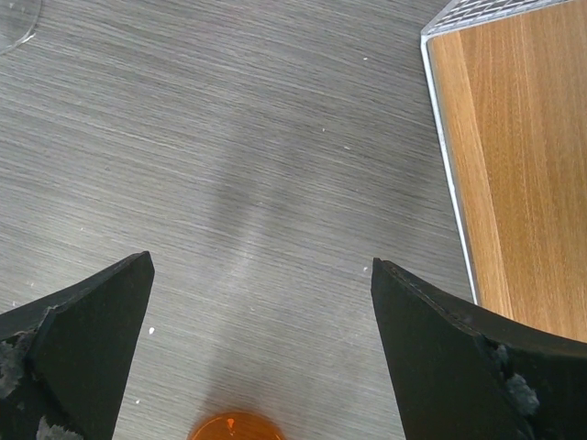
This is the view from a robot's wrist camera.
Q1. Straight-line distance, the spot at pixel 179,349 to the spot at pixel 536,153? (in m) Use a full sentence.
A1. Measured point to point, the spot at pixel 179,349 and the spot at pixel 536,153 are 0.299 meters apart.

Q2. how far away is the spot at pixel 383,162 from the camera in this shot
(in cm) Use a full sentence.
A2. The z-distance from the camera to the spot at pixel 383,162 is 29.6 centimeters.

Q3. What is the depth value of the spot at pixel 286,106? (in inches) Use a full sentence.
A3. In camera coordinates, the spot at pixel 286,106 has a depth of 11.5 inches.

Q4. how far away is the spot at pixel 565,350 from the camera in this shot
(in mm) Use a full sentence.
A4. The distance from the camera to the spot at pixel 565,350 is 68 millimeters.

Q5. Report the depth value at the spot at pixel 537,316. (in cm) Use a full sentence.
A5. Measured from the camera, the spot at pixel 537,316 is 29.6 centimeters away.

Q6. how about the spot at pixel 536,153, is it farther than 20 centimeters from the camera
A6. Yes.

